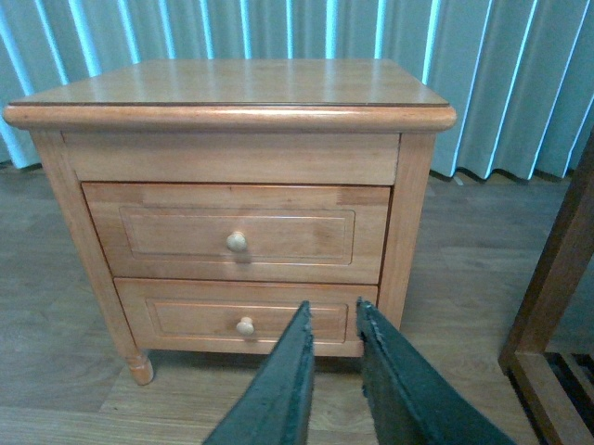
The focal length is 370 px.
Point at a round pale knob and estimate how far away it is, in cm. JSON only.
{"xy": [246, 329], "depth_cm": 53.6}
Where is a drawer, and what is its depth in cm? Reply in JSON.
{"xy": [161, 231], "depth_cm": 47.3}
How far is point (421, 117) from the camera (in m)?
0.372
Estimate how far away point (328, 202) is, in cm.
43.8
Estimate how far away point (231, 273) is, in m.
0.503
